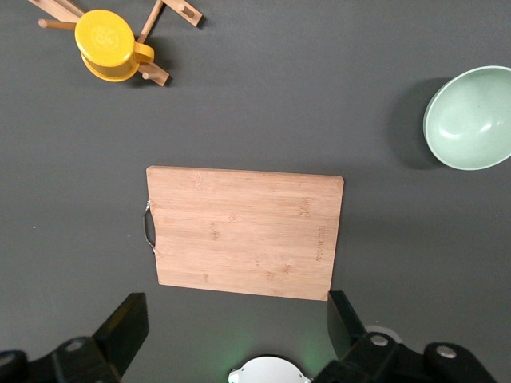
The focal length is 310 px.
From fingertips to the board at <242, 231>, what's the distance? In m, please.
0.380 m
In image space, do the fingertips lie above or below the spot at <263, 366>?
above
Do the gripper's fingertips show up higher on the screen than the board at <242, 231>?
no
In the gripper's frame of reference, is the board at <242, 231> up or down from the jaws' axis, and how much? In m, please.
0.036 m down
